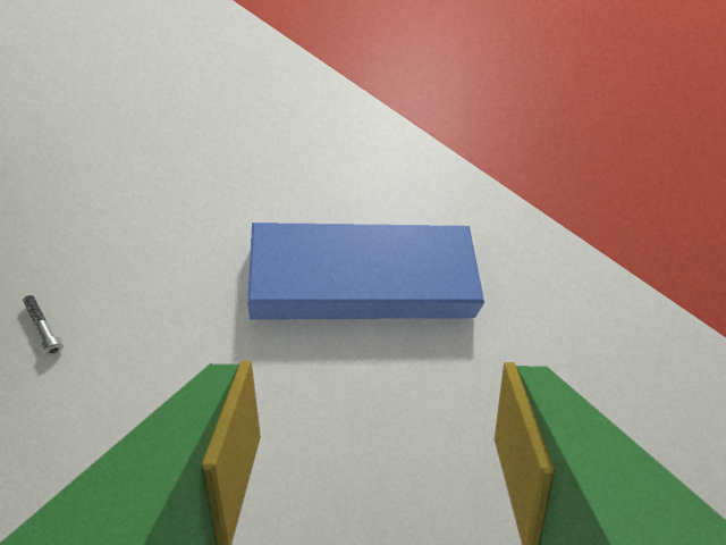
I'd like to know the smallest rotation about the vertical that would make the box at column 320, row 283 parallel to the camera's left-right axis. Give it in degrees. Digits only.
3

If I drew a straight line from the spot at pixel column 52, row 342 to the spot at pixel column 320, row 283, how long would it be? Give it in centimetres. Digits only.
7.0

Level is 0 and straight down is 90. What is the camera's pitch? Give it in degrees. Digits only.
58

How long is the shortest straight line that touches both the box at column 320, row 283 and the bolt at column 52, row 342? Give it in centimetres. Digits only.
4.8

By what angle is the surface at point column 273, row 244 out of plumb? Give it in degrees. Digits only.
90

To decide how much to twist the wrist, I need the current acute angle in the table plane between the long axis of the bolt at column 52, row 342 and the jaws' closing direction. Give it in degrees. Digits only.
53

